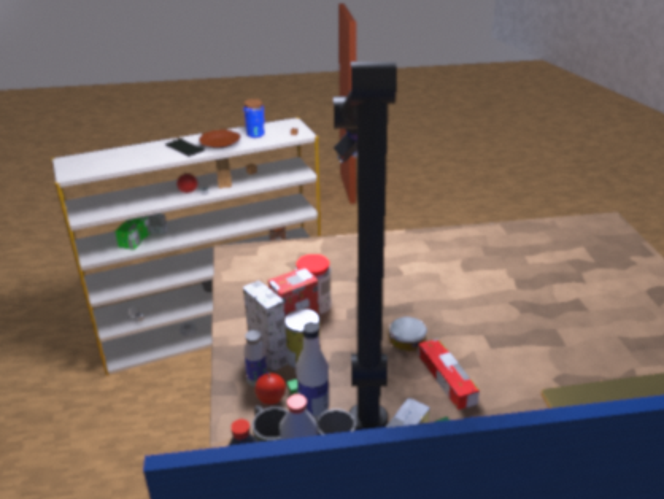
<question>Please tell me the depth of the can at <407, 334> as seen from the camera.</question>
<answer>Approx. 1.47 m.</answer>
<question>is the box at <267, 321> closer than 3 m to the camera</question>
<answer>Yes.</answer>
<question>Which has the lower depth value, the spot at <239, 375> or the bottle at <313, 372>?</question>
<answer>The bottle at <313, 372>.</answer>
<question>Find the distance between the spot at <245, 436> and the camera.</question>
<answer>Approx. 1.06 m.</answer>
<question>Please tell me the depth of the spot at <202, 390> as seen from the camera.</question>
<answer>Approx. 2.52 m.</answer>
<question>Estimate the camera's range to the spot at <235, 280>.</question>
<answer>Approx. 1.72 m.</answer>
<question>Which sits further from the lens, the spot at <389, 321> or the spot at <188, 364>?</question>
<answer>The spot at <188, 364>.</answer>
